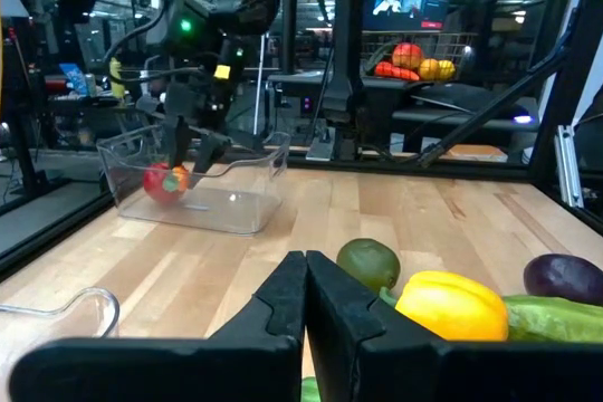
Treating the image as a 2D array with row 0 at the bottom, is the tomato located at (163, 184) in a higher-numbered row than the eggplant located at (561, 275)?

yes

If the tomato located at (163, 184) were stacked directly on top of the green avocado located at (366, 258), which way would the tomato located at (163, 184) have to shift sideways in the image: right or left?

right

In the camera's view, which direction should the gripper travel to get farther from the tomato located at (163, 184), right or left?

right

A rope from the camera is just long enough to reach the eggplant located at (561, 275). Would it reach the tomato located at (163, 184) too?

no

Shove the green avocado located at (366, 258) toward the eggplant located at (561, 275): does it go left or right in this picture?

right

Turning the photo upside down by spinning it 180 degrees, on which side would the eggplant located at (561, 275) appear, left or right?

left

